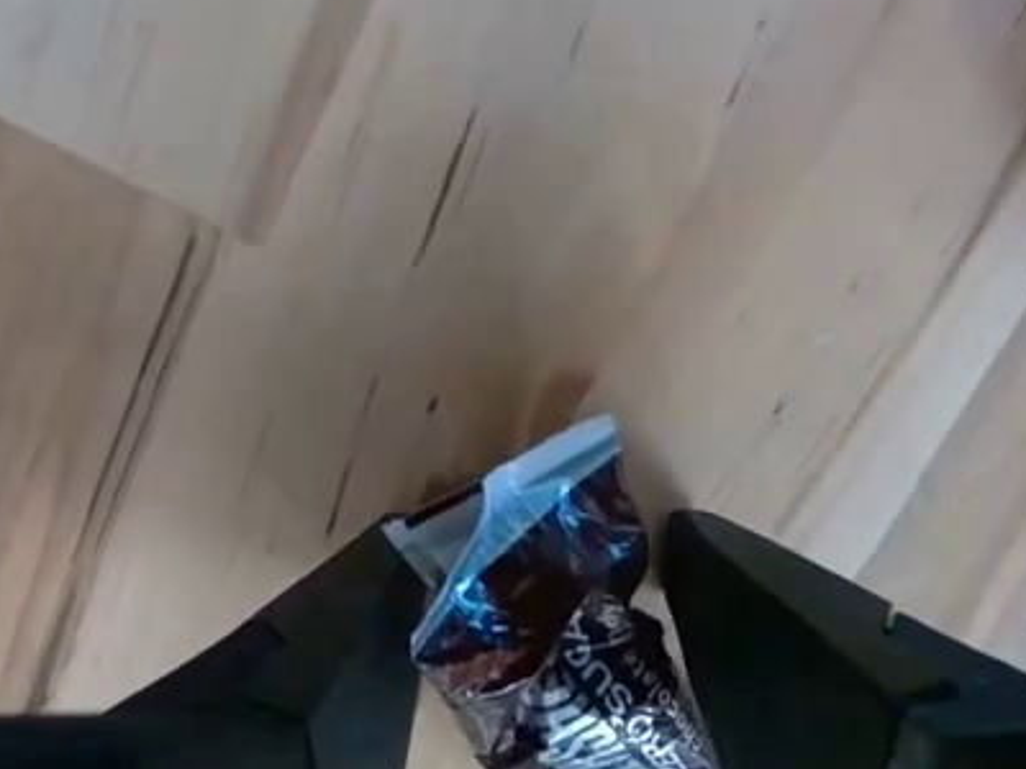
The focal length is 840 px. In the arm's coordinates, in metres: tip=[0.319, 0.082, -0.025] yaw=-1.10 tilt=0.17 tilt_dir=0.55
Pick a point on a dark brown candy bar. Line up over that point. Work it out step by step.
Dark brown candy bar: at (552, 665)
Spot straight below the gripper: (561, 542)
Offset right in the image ~ -0.003 m
Offset up in the image ~ -0.005 m
Image right, in the arm's axes = (cos(yaw), sin(yaw)) = (cos(-1.10), sin(-1.10)) = (0.454, -0.891)
Image up, in the arm's axes = (-sin(yaw), cos(yaw)) = (0.891, 0.454)
Move = offset right * image right + offset up * image up = -0.003 * (0.454, -0.891) + (-0.005) * (0.891, 0.454) = (-0.006, 0.000) m
Goal = tip + move = (0.319, 0.082) + (-0.006, 0.000) = (0.313, 0.082) m
Distance to move = sqrt((-0.006)**2 + 0.000**2) = 0.006 m
Lined up before the move (within 0.02 m)? 0.006 < 0.02, so yes
